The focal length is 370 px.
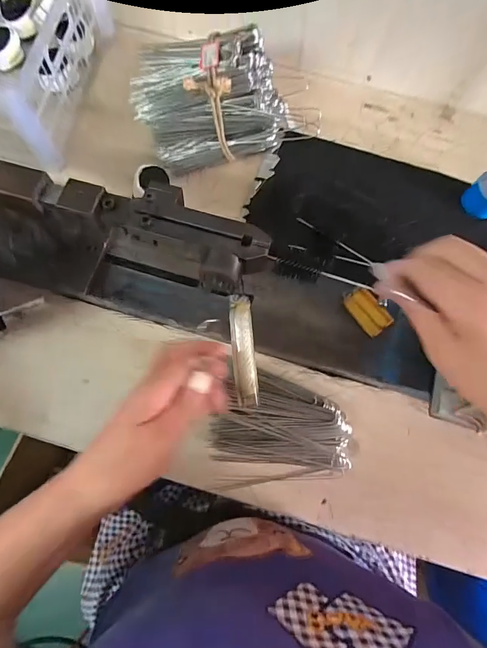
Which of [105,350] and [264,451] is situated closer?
[264,451]

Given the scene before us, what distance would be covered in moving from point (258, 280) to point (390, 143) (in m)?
0.298

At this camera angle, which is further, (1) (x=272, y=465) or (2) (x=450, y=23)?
(2) (x=450, y=23)

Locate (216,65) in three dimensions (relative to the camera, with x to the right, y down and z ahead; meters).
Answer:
(-0.031, -0.299, 0.422)

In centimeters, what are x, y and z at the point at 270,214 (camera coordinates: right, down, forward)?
(3.4, -13.9, 46.3)

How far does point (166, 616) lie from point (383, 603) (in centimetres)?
14.2

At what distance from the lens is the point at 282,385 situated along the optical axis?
0.416 metres

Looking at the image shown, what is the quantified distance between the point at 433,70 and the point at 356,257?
1.002 feet

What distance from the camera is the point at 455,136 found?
52.9 cm

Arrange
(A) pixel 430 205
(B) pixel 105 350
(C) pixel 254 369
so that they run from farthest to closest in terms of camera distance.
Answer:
(A) pixel 430 205 → (B) pixel 105 350 → (C) pixel 254 369

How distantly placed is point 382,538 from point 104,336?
1.253ft

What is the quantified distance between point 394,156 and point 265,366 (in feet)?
1.139

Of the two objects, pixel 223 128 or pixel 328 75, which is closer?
pixel 223 128

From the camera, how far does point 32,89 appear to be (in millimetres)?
424

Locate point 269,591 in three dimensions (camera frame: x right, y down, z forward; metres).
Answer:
(0.016, 0.167, 0.228)

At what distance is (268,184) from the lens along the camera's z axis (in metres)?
0.483

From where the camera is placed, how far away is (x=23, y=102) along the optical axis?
1.375 feet

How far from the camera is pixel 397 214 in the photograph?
1.565 feet

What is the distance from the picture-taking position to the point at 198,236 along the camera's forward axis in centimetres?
29.3

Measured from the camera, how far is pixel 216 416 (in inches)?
15.15

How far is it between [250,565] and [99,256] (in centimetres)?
33.0

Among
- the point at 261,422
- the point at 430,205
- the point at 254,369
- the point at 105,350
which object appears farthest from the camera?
the point at 430,205

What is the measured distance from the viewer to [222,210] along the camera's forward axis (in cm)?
48.1
